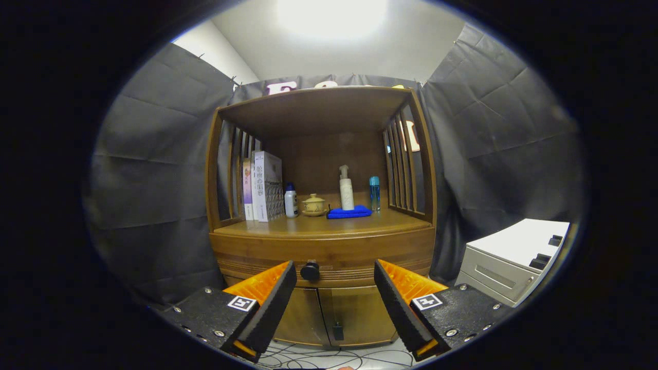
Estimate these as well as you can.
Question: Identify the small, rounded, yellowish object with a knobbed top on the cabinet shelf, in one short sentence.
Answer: It is a small lidded pot.

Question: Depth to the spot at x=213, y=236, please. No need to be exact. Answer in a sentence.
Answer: Its depth is about 332 millimeters.

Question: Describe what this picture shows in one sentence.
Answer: A fisheye view shows two gripper jaws with orange inner parts in front of a wooden cabinet holding boxes, bottles, a small lidded pot and a folded blue cloth, with dark curtains on both sides.

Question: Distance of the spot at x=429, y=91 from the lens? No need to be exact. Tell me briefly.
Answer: 1091 millimeters from the camera.

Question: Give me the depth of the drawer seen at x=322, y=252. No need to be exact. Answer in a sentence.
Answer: That's 325 millimeters.

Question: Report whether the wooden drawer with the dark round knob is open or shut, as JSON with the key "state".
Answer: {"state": "shut"}

